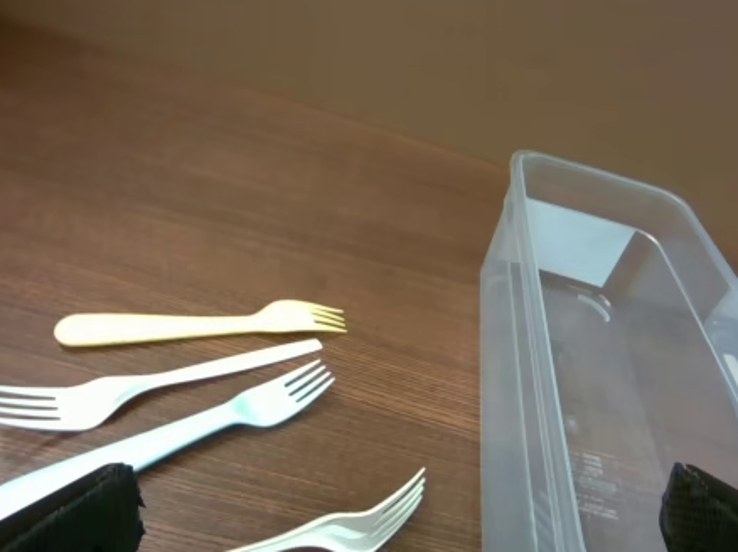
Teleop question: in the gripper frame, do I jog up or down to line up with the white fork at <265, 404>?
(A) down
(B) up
(A)
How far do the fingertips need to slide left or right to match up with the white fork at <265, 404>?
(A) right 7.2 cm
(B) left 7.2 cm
(B)
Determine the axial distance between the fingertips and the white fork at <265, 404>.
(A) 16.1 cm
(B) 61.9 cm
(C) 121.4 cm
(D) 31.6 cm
(A)
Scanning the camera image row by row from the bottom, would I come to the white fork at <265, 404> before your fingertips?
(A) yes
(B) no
(B)
